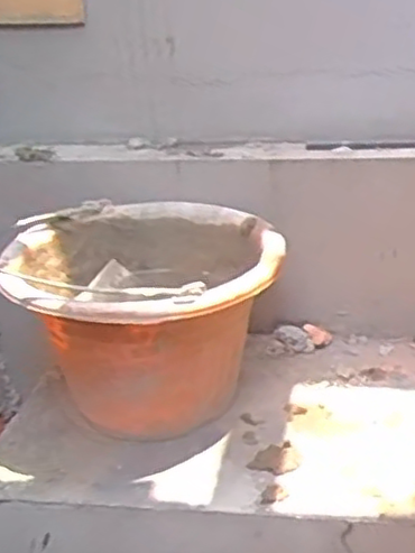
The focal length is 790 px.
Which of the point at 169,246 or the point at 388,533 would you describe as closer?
the point at 388,533

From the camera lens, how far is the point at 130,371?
2.156ft

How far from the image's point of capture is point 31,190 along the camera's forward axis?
78.9cm

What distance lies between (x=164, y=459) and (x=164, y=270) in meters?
0.195

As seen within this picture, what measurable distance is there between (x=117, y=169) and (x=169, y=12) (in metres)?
0.163

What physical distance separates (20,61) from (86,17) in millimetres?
94

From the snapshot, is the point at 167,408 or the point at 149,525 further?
the point at 167,408

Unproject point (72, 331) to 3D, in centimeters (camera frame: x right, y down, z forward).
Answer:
(-10.7, 4.4, 62.7)

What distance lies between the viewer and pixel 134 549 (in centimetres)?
64.4

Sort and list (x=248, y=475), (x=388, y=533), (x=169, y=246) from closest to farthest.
(x=388, y=533), (x=248, y=475), (x=169, y=246)

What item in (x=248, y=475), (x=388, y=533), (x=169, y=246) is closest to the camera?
(x=388, y=533)

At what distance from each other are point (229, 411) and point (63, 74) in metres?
0.395

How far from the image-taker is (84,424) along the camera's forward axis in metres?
0.702

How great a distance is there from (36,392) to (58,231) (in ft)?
0.517

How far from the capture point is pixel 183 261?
78.3 cm

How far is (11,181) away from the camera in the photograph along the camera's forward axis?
31.80 inches

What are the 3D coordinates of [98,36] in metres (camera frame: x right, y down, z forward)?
(-0.111, -0.244, 0.834)

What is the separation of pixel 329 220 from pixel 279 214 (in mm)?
50

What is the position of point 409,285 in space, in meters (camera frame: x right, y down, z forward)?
(0.208, 0.009, 0.802)

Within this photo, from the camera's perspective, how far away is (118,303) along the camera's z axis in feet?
2.006

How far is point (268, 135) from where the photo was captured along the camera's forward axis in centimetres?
82.9

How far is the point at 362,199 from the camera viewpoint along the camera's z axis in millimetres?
782

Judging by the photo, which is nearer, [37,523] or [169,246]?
[37,523]
